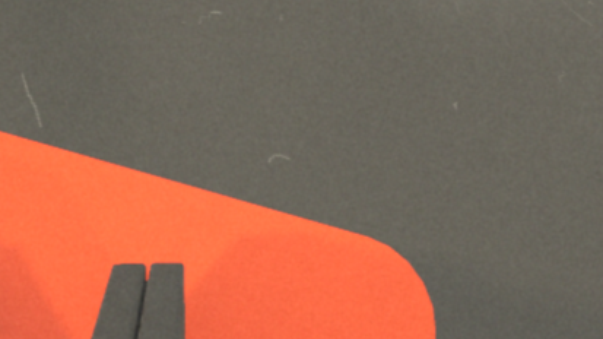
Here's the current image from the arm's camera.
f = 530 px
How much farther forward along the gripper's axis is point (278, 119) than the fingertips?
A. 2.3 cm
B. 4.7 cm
B
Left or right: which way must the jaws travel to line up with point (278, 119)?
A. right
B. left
A
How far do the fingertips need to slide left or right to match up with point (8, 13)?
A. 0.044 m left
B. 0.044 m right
A
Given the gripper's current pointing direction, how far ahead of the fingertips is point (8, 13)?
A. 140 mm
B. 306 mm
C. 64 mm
C
